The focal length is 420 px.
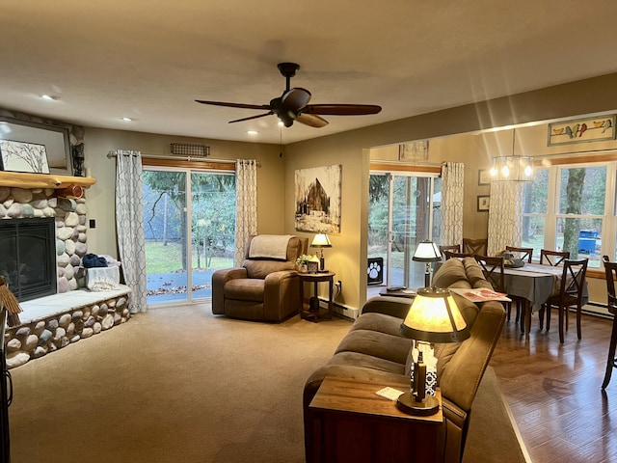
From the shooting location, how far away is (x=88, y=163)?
5.59 metres

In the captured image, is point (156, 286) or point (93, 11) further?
point (156, 286)

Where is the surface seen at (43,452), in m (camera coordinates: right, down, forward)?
(-1.67, 1.39, 2.62)

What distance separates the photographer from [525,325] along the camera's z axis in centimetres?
490

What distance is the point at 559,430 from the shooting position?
2.90 meters

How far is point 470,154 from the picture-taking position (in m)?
7.34

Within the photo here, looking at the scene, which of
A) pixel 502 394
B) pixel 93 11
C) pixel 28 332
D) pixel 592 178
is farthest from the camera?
pixel 592 178

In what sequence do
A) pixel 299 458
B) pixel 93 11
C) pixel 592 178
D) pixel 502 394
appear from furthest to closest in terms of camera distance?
pixel 592 178 > pixel 502 394 > pixel 299 458 > pixel 93 11

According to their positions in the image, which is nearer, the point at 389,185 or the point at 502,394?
the point at 502,394

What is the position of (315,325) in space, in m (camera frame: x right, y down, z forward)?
(0.09, 1.22, 5.39)

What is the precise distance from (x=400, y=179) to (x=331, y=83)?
381 cm

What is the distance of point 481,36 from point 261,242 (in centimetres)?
438

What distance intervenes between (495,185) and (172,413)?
6.16 meters

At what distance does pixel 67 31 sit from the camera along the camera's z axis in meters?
2.42

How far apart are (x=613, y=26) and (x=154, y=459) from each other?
365 cm

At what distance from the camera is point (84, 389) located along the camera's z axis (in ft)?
11.5

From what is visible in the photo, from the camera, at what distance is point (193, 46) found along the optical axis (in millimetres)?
2627

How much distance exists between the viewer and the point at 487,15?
84.7 inches

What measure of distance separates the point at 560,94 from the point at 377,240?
3889mm

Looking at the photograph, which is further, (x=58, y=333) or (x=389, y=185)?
(x=389, y=185)

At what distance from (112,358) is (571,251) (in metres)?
6.45

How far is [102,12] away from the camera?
85.1 inches

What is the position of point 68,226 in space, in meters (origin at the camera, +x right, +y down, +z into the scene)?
(-3.02, -0.07, 5.25)
